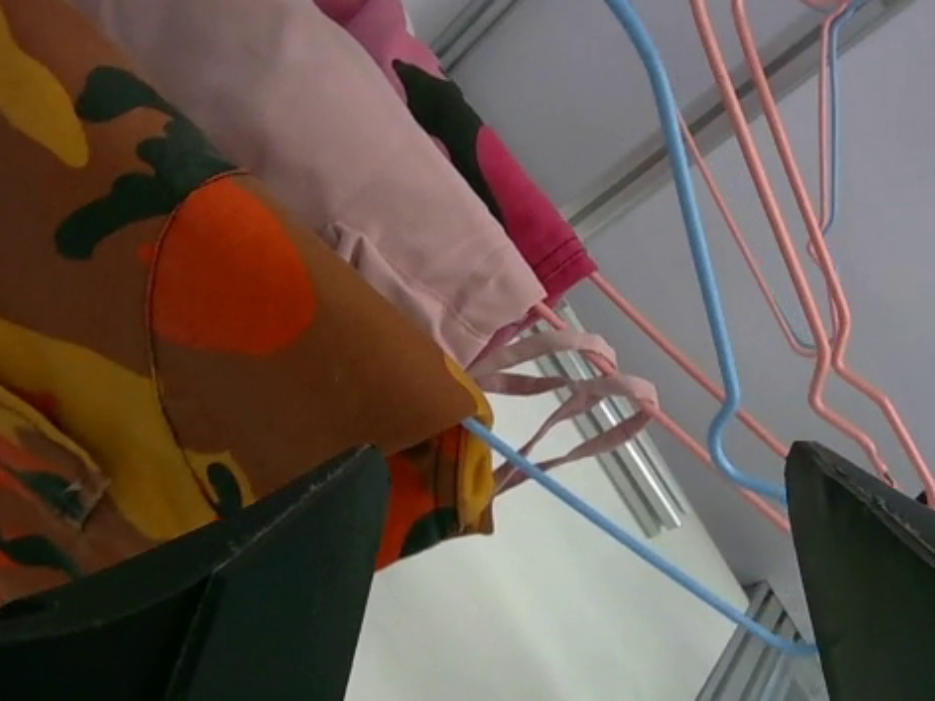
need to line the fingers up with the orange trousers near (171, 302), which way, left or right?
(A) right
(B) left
B
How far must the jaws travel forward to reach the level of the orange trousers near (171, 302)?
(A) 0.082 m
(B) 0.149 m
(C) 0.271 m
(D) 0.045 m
A
